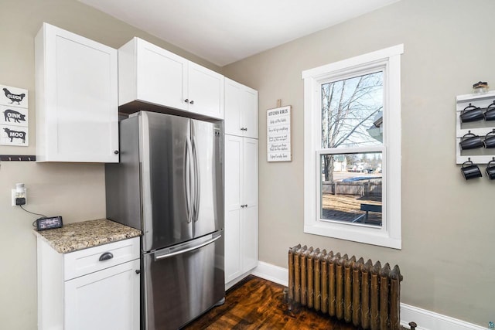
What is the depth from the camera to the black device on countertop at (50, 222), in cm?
171.7
